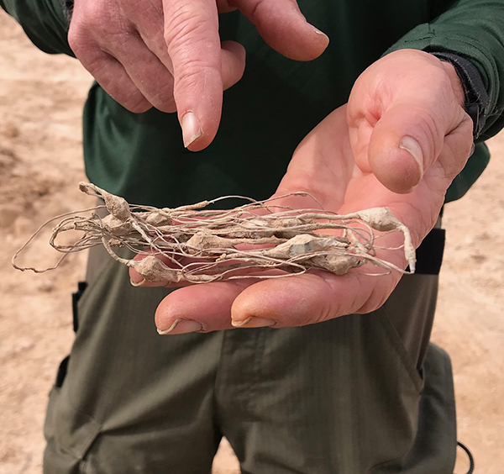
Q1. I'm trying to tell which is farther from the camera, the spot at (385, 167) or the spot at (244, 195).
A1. Probably the spot at (244, 195).

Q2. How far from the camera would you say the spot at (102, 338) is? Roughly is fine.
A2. Close to 74 cm.

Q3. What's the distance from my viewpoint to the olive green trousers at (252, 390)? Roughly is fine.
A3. It's about 71 cm away.

